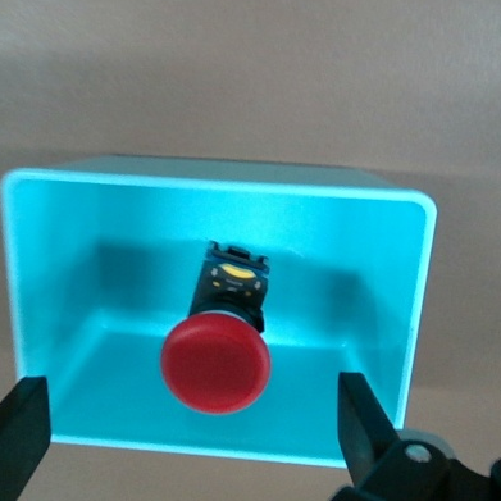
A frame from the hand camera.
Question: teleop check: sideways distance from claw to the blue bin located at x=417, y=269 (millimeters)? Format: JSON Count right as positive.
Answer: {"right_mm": 74}

